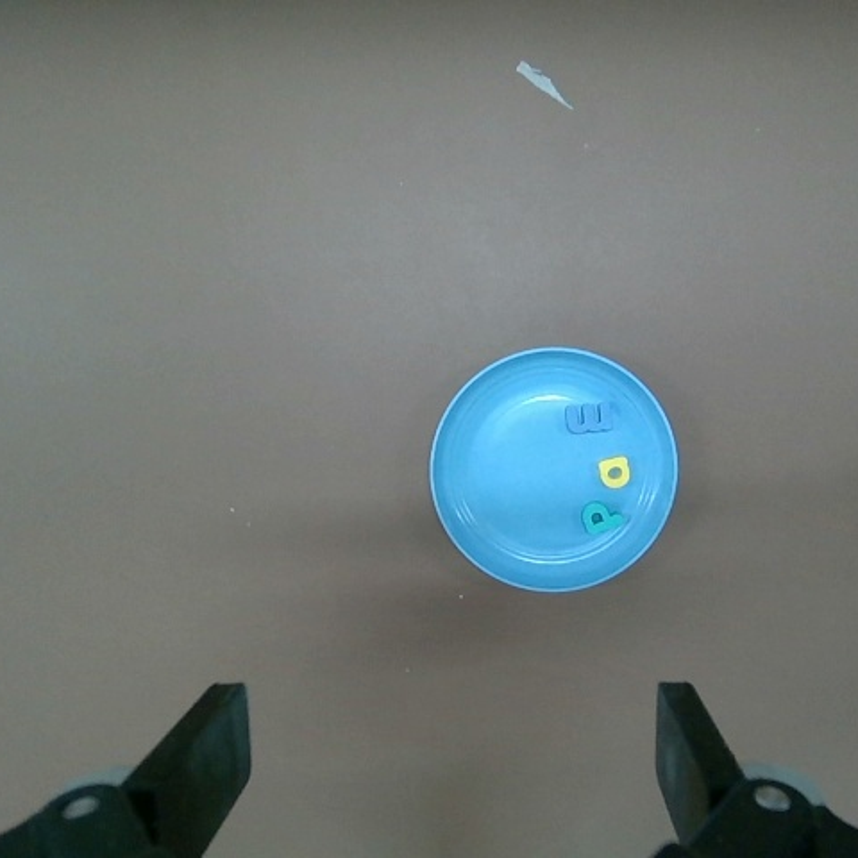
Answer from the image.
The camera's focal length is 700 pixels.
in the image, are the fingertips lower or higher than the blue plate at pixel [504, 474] Lower
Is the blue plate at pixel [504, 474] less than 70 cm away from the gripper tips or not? Yes
